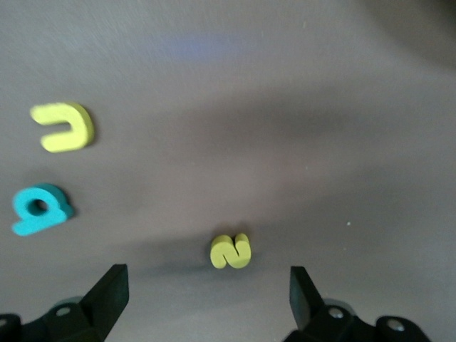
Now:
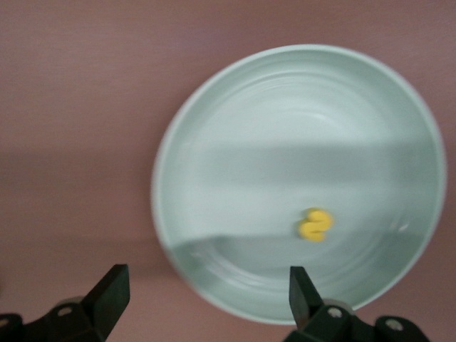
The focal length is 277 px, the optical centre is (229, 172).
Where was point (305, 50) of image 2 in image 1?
out of view
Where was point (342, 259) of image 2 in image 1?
out of view
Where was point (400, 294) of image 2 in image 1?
out of view
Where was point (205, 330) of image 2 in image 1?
[424, 130]
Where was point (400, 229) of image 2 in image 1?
out of view
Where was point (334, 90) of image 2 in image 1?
out of view
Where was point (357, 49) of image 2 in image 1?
out of view
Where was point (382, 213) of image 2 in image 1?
out of view
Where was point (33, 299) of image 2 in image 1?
[156, 128]
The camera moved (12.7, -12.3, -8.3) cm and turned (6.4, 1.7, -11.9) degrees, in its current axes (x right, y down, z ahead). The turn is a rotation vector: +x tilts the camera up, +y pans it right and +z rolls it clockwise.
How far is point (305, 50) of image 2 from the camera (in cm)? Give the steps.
Same point in image 1: out of view, so can't triangulate
Estimated depth ≈ 16.7 cm
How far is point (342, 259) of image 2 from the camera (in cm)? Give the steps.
Same point in image 1: out of view, so can't triangulate
Estimated depth ≈ 21.9 cm
